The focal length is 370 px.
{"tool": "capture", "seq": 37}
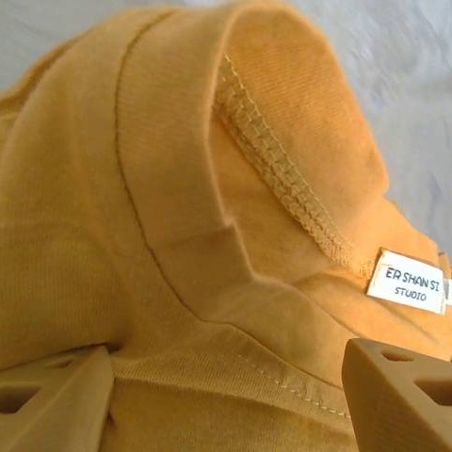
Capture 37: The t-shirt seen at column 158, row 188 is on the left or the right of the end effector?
left
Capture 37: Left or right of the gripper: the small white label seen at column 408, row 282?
right
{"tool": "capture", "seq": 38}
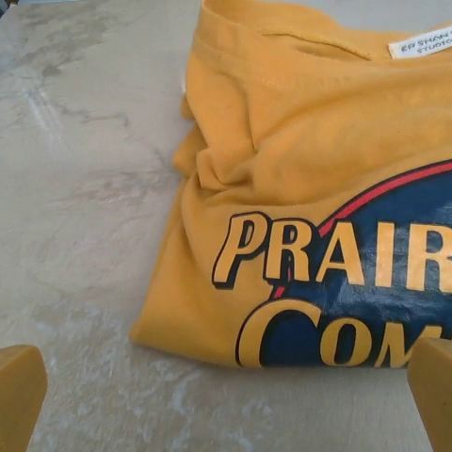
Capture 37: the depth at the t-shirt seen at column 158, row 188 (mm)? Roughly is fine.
70
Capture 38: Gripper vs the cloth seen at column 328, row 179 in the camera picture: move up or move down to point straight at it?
up
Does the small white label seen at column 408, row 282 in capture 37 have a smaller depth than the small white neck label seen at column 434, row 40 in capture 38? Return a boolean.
True
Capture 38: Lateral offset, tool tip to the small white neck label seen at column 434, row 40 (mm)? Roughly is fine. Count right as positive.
110
